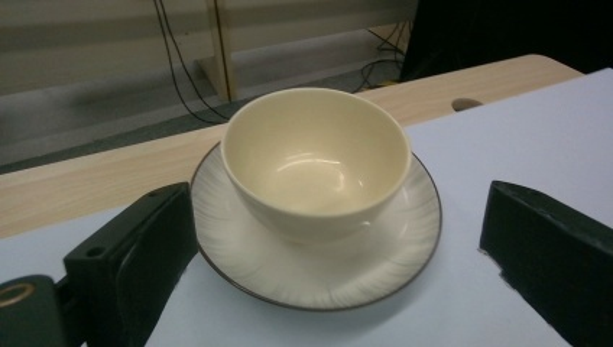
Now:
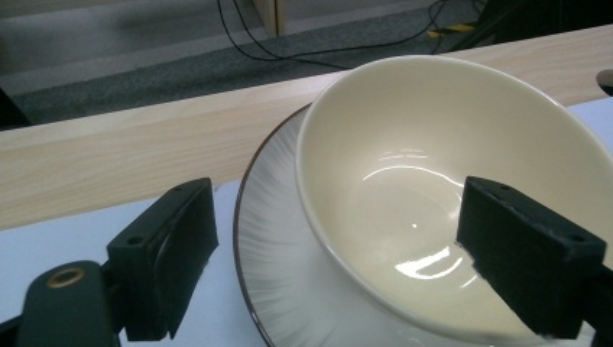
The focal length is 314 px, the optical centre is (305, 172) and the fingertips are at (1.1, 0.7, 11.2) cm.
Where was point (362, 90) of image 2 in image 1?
[262, 114]
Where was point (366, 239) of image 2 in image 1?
[285, 203]
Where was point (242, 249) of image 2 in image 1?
[196, 219]
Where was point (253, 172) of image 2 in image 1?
[200, 173]
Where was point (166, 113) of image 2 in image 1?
[133, 152]
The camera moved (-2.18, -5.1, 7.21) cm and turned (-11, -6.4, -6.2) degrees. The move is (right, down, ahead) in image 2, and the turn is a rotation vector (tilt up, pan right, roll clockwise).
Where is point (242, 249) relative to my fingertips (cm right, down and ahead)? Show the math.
Match in image 1: (196, 219)
Lens distortion: small
Corrected for the turn = (196, 219) rotated by (11, 6.4, 6.2) degrees = (234, 148)
Parallax in y = 148 - 249 = -101 px
Pixels from centre = 148 - 172 = -24 px
Depth = (focal length * move down - pixels from centre * move ahead) / parallax = (314 * (-5.1) - (-24) * 7.21) / (-101) = (-1601.4 - (-173.04)) / (-101) = -1428.36 / (-101) = 14.1 cm
Right of the camera = (x - centre x) * depth / focal length = (242 - 305) * 14.1 / 314 = -2.8 cm
Down from the camera = (y - centre y) * depth / focal length = (249 - 172) * 14.1 / 314 = 3.5 cm
Offset = (right, down, depth) - fingertips = (-2.8, 3.5, 14.1) - (1.1, 0.7, 11.2) = (-3.9, 2.8, 2.9) cm
Between the fingers? no
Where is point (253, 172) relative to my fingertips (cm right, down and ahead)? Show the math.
Match in image 1: (200, 173)
Lens distortion: small
Corrected for the turn = (200, 173) rotated by (11, 6.4, 6.2) degrees = (240, 103)
Parallax in y = 103 - 172 = -69 px
Pixels from centre = 103 - 172 = -69 px
Depth = (focal length * move down - pixels from centre * move ahead) / parallax = (314 * (-5.1) - (-69) * 7.21) / (-69) = (-1601.4 - (-497.49)) / (-69) = -1103.91 / (-69) = 16.0 cm
Right of the camera = (x - centre x) * depth / focal length = (253 - 305) * 16.0 / 314 = -2.6 cm
Down from the camera = (y - centre y) * depth / focal length = (172 - 172) * 16.0 / 314 = 0.0 cm
Offset = (right, down, depth) - fingertips = (-2.6, 0.0, 16.0) - (1.1, 0.7, 11.2) = (-3.7, -0.7, 4.8) cm
Between the fingers? no
